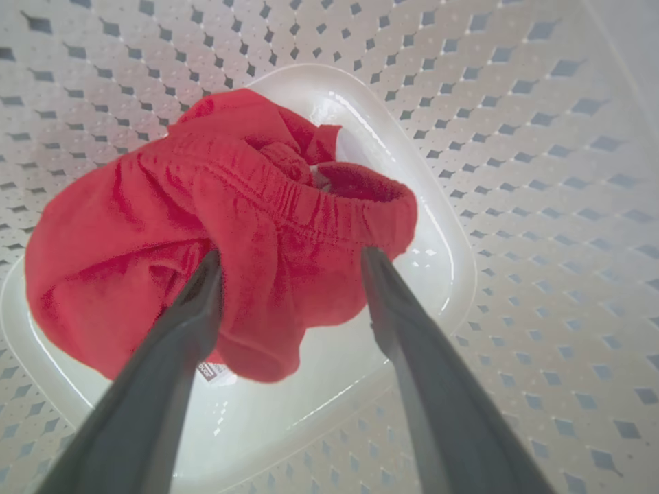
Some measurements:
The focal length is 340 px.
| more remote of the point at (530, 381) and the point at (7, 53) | The point at (530, 381). |
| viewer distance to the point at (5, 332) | 17.1 centimetres. |
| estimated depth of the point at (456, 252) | 21.8 centimetres. |
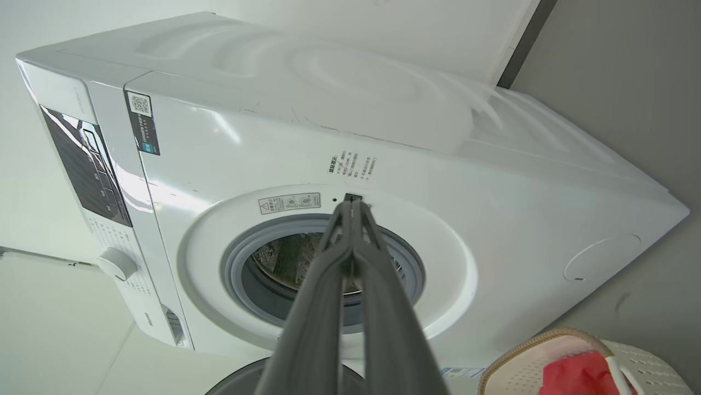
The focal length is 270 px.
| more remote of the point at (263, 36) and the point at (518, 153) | The point at (263, 36). |
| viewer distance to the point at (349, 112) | 31.8 centimetres. |
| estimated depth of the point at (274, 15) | 71.5 centimetres. |
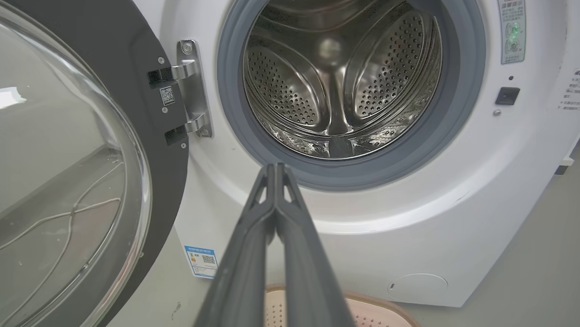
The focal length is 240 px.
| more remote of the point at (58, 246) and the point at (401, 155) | The point at (401, 155). |
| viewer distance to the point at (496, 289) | 58.9 centimetres. |
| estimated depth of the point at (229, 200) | 44.0 centimetres. |
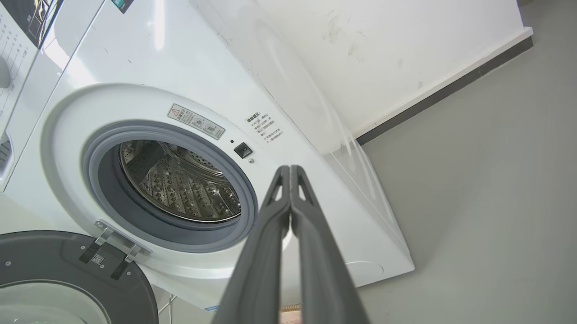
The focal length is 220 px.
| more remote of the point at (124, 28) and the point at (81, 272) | The point at (81, 272). |
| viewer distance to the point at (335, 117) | 74.7 centimetres. |
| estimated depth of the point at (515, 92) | 65.0 centimetres. |
